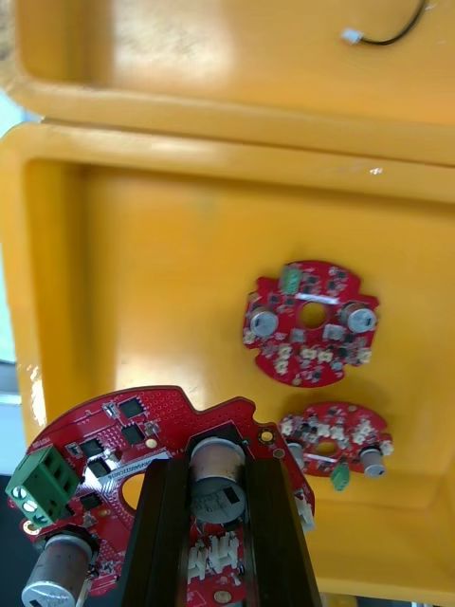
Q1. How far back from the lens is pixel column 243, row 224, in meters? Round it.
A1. 0.24

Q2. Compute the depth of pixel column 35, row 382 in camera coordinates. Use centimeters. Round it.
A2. 23

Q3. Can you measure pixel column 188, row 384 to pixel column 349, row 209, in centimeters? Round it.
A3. 17

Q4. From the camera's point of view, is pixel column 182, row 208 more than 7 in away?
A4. yes

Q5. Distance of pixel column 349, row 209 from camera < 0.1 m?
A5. no

